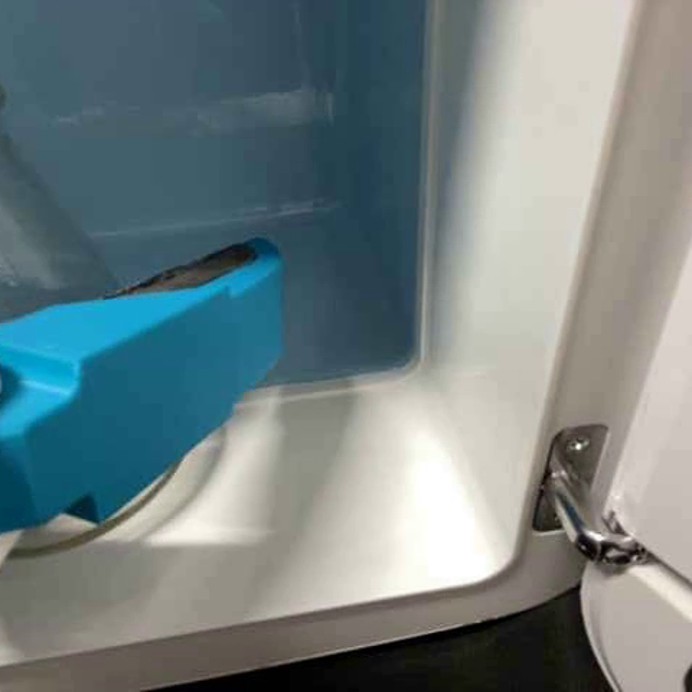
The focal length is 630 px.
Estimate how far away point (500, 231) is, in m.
0.138
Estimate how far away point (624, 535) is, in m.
0.130
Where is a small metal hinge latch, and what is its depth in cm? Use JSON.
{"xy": [564, 505], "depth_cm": 14.0}
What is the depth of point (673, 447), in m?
0.114
